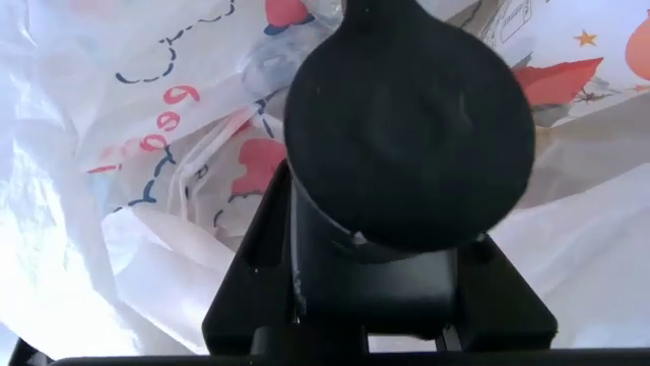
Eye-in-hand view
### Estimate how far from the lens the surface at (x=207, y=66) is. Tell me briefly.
Roughly 172 millimeters.

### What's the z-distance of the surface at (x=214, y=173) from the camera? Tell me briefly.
The depth is 191 millimeters.

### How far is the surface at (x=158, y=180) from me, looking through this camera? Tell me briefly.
Its depth is about 182 millimeters.

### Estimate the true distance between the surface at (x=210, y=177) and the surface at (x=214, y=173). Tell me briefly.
~3 millimeters

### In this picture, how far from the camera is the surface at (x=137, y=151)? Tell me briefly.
I'd estimate 172 millimeters.

